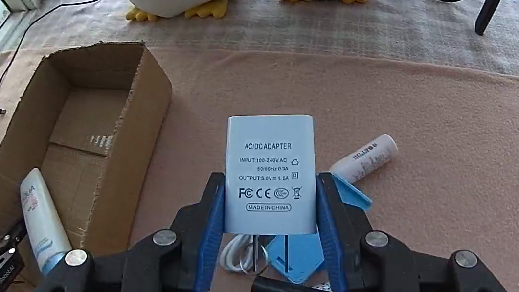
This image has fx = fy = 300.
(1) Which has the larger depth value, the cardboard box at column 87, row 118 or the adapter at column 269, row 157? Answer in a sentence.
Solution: From the camera's viewpoint, the farther of the cardboard box at column 87, row 118 and the adapter at column 269, row 157 is the cardboard box.
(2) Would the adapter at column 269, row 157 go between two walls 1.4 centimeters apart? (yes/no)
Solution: no
